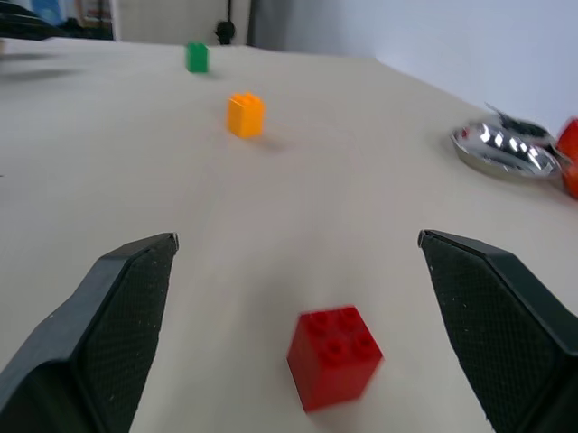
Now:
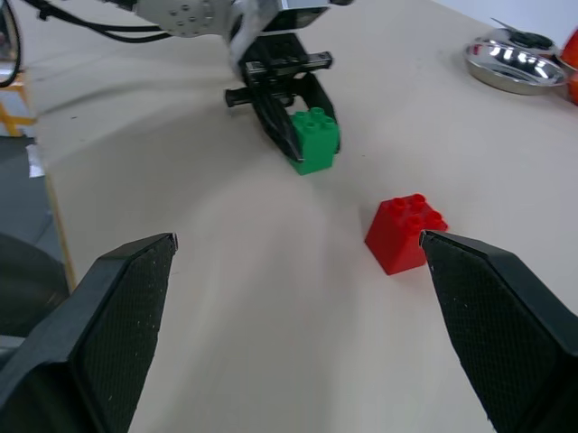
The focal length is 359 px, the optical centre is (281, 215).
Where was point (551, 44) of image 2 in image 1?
[545, 132]
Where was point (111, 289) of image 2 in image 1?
on the gripper
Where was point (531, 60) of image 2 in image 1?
[523, 148]
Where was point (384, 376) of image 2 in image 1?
out of view
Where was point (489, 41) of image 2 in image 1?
[481, 125]
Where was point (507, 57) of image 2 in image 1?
[498, 143]
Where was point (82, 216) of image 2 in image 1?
out of view
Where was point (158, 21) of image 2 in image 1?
moved
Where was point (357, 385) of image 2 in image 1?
out of view
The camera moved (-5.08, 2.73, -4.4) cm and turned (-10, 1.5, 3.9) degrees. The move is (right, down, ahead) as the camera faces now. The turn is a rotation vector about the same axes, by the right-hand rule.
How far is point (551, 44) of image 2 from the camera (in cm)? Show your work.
In image 1: (545, 132)
Lens distortion: too large to triangulate
Depth by eye: about 51.7 cm
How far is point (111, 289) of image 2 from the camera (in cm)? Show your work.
In image 1: it moves with the camera, so can't triangulate
Depth by eye: about 6.5 cm
